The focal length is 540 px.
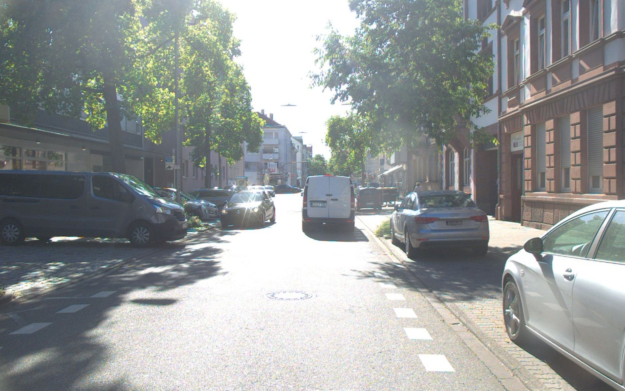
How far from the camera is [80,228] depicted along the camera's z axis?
47.3 feet

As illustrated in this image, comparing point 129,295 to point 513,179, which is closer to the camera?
point 129,295

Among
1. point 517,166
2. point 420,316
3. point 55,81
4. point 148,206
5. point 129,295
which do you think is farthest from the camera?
point 517,166

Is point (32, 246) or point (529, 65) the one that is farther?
point (529, 65)

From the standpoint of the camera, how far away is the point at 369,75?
16893mm

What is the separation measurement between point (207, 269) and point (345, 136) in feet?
97.6

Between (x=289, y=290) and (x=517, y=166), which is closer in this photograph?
(x=289, y=290)

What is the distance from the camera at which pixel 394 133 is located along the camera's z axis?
52.3 feet

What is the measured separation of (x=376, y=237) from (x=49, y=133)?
48.9ft

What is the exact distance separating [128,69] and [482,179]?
17090 mm

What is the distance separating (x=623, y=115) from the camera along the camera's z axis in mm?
13442

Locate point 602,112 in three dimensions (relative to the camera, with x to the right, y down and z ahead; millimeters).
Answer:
(7863, -2144, 14654)

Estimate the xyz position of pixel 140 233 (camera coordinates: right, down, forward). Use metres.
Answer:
(-4.54, 0.97, 14.32)

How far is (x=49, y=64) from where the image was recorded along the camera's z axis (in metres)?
18.4

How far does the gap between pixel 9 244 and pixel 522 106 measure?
17.4 m

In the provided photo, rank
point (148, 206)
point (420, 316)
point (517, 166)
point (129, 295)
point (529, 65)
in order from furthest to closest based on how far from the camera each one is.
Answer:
point (517, 166) > point (529, 65) > point (148, 206) > point (129, 295) > point (420, 316)

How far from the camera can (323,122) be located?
41898mm

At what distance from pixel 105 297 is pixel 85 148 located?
22.9 meters

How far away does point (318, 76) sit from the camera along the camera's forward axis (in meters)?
17.1

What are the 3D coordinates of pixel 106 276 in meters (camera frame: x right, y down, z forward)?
(-3.83, 1.43, 10.09)

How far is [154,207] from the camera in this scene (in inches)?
567

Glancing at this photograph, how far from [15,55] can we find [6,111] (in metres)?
4.10

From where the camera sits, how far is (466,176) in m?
30.3
